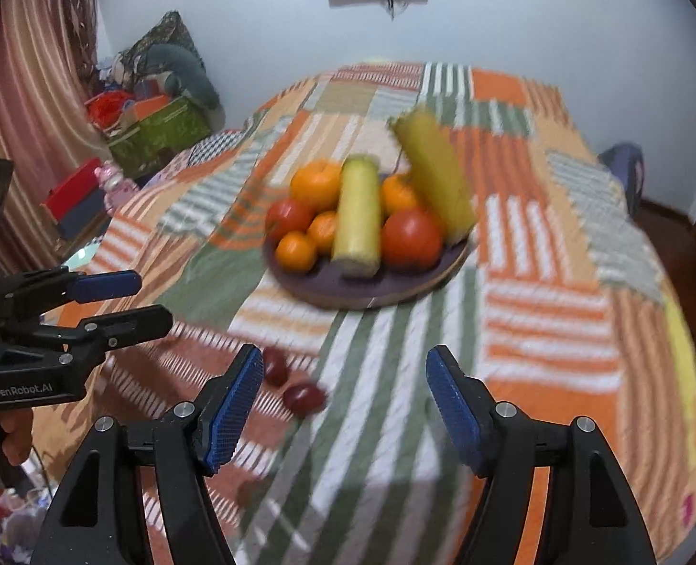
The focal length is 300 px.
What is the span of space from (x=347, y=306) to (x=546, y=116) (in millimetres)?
534

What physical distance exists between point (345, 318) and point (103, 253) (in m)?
0.369

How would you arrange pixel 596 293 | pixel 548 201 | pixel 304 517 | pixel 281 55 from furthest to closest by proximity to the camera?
pixel 281 55 > pixel 548 201 > pixel 596 293 > pixel 304 517

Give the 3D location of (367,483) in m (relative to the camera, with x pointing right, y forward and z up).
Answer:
(0.011, 0.129, -0.105)

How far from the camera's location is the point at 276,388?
0.600 ft

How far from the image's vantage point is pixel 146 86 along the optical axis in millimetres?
979

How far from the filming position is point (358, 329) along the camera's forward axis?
0.205m

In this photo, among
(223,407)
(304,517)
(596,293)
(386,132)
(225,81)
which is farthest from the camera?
(225,81)

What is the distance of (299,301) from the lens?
23.4cm

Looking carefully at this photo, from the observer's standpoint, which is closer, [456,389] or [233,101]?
[456,389]

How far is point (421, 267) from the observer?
0.219 metres

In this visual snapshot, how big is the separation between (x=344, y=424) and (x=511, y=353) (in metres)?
0.116

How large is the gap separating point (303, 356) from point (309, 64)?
1399 millimetres

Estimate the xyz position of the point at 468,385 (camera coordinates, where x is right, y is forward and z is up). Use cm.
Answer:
(3.8, 8.4, -3.3)

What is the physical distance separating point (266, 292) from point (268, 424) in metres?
0.117

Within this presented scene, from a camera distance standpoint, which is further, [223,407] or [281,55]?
[281,55]

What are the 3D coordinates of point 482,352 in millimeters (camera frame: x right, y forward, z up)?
(87, 173, -45)

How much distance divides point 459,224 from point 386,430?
15.4 centimetres

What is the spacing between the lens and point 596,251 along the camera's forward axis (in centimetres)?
21.4

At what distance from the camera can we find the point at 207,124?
4.582 feet

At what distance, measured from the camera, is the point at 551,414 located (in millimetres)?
137

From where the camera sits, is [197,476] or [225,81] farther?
[225,81]

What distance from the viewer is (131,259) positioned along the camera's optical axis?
320 mm
